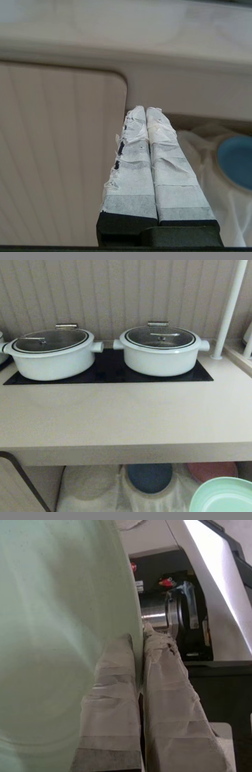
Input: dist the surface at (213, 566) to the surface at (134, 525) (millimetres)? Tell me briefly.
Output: Somewhere around 193 mm.
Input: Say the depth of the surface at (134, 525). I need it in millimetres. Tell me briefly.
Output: Depth: 728 mm.
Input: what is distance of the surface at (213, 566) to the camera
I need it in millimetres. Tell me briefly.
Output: About 714 mm.
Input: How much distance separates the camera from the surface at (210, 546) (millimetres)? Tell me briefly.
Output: It's 713 mm away.
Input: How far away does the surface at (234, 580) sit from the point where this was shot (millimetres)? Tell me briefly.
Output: Estimated at 726 mm.
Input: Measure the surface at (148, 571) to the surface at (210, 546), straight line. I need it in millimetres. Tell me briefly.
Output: 149 mm
